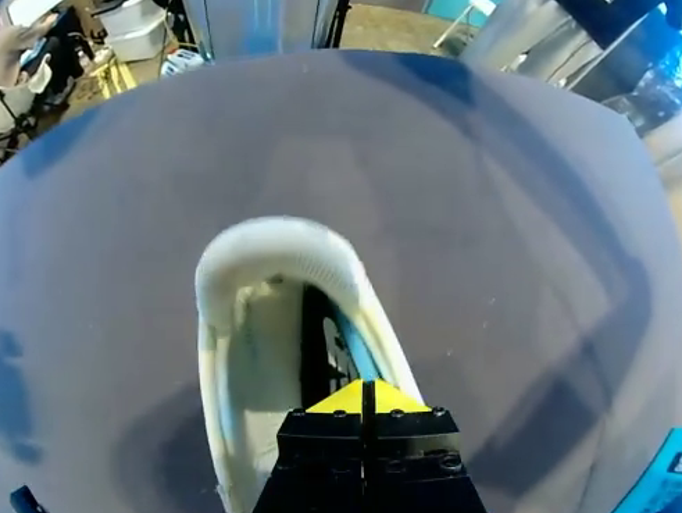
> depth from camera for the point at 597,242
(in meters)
0.238 meters
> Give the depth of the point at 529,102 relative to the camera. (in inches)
11.3 inches
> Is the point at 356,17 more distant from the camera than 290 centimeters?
no
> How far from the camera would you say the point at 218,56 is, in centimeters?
51.3 centimeters
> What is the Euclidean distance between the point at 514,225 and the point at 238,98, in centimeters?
26.8 centimeters
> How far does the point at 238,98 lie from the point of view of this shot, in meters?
0.224 meters
